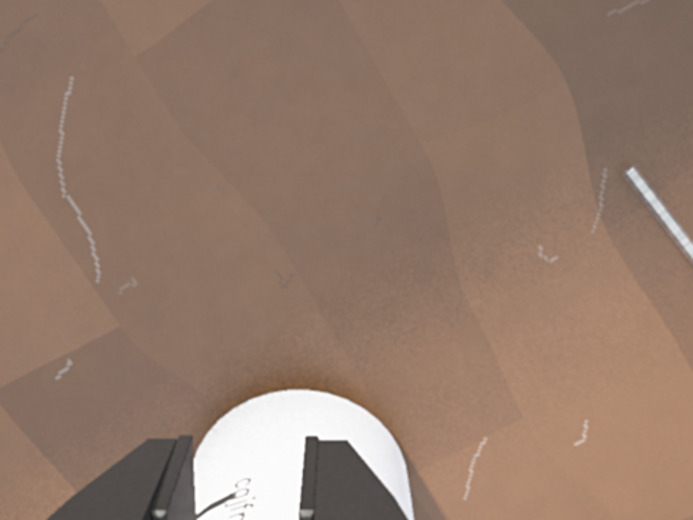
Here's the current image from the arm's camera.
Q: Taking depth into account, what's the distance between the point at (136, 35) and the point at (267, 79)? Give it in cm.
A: 2.9 centimetres
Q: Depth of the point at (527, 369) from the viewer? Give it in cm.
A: 21.0 centimetres
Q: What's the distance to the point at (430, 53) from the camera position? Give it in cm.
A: 18.9 centimetres
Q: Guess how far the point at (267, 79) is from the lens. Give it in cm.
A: 19.0 centimetres
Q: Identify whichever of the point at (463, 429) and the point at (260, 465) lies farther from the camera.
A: The point at (463, 429)
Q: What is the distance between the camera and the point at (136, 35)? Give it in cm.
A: 18.7 centimetres
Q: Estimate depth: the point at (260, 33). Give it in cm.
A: 18.7 centimetres
